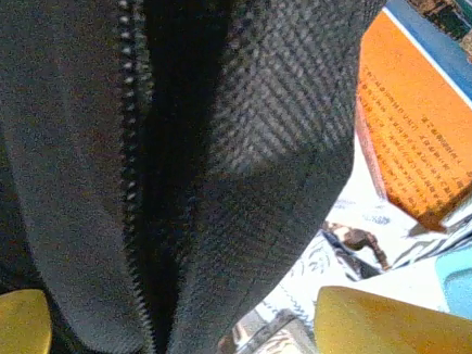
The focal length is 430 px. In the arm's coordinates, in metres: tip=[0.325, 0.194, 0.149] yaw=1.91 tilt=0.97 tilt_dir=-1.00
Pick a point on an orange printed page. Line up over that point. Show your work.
Orange printed page: at (425, 131)
Where the gripper would land: (457, 126)
Offset right in the image ≈ -0.009 m
Offset up in the image ≈ -0.007 m
Image right, in the arm's axes = (cos(yaw), sin(yaw)) = (cos(1.91), sin(1.91)) = (-0.333, 0.943)
Image up, in the arm's axes = (-sin(yaw), cos(yaw)) = (-0.943, -0.333)
Move = offset right × image right + offset up × image up = -0.009 × (-0.333, 0.943) + (-0.007) × (-0.943, -0.333) = (0.010, -0.006) m
Target = tip + move = (0.325, 0.194) + (0.010, -0.006) = (0.335, 0.188) m
Length of the move = √(0.010² + (-0.006)²) = 0.012 m
Lined up before moving (within 0.02 m)? 0.012 < 0.02, so yes
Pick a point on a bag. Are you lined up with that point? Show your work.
Bag: at (193, 96)
Where the gripper would land: (457, 126)
Offset right in the image ≈ -0.004 m
Offset up in the image ≈ 0.049 m
Image right, in the arm's axes = (cos(yaw), sin(yaw)) = (cos(1.91), sin(1.91)) = (-0.333, 0.943)
Image up, in the arm's axes = (-sin(yaw), cos(yaw)) = (-0.943, -0.333)
Move = offset right × image right + offset up × image up = -0.004 × (-0.333, 0.943) + 0.049 × (-0.943, -0.333) = (-0.045, -0.020) m
Target = tip + move = (0.325, 0.194) + (-0.045, -0.020) = (0.280, 0.174) m
Length of the move = √((-0.045)² + (-0.020)²) = 0.049 m
Lined up (within 0.02 m)? 0.049 ≥ 0.02, so no
